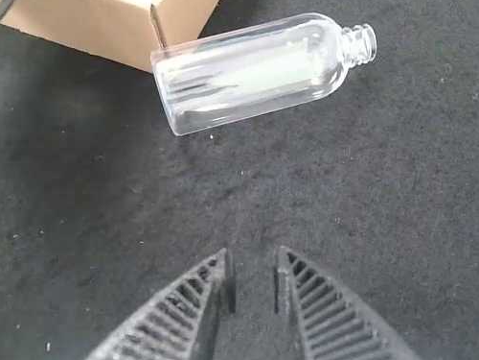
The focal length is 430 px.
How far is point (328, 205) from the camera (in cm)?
21.5
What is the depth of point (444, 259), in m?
0.204
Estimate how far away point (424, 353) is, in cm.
18.9
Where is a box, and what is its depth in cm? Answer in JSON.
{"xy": [92, 12], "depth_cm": 21.7}
